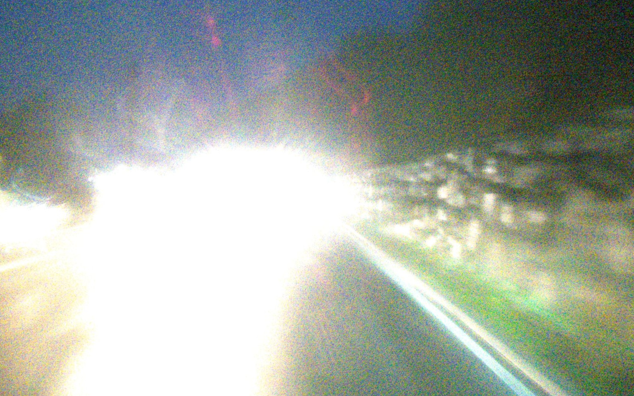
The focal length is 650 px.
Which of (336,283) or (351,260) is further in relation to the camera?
(351,260)

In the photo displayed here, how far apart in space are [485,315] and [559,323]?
0.99m

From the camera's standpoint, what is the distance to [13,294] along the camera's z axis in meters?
9.52

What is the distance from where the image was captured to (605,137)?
22.6 ft

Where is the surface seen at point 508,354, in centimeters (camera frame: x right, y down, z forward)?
(181, 141, 618)

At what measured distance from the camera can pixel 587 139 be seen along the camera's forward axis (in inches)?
290

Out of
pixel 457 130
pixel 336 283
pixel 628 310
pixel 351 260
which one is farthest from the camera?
pixel 457 130

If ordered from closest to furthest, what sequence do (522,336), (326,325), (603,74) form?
(522,336) → (326,325) → (603,74)

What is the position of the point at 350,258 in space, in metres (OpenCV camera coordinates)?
(0.75, 1.31, 14.77)

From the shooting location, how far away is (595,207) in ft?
22.5

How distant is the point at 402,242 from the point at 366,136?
3590 cm

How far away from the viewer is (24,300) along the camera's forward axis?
923 centimetres

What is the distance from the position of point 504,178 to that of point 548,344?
14.8ft

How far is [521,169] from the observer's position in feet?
31.2

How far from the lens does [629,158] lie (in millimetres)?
6464

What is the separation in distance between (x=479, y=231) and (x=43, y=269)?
8.20 m

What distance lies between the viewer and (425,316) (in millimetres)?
8043

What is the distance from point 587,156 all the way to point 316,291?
14.1ft

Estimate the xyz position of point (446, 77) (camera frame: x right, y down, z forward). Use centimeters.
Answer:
(656, -581, 3294)

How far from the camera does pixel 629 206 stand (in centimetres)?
619

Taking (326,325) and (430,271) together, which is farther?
(430,271)

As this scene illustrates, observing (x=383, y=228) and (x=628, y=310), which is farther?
(x=383, y=228)

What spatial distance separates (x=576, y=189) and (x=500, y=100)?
54.4 feet
